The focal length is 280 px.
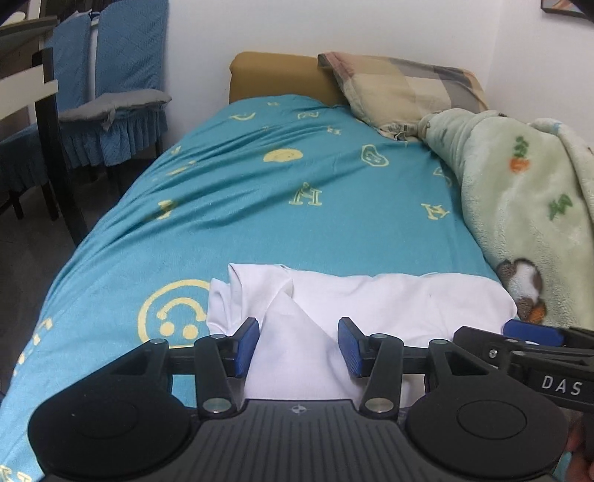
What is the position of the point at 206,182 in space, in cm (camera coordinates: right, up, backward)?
(-12.1, 9.4, -33.7)

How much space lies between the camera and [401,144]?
62.6cm

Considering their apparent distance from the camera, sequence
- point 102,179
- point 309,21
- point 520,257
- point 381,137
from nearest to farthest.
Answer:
point 520,257, point 381,137, point 309,21, point 102,179

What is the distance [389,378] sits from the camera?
71mm

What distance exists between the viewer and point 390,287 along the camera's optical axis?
190mm

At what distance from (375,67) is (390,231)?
0.728 metres

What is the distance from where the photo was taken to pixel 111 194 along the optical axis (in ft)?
3.306

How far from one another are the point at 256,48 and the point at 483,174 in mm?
943

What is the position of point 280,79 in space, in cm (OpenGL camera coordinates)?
(-6.7, 60.6, -81.7)

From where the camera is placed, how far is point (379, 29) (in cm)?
76.6

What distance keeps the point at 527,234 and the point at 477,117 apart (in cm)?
31.6

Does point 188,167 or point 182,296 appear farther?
point 188,167

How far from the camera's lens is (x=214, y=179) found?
34.3cm

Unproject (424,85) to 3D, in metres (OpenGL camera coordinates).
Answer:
(0.424, 0.577, -0.736)

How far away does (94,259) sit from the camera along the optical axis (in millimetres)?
227

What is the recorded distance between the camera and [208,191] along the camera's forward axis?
13.16 inches

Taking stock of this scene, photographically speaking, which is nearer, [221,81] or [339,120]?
[339,120]

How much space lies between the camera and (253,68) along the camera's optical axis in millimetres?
800

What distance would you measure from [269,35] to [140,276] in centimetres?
103.7

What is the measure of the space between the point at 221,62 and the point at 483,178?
1023 mm

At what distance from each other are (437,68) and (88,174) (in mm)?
1605

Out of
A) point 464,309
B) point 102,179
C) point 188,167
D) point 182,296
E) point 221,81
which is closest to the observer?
point 464,309
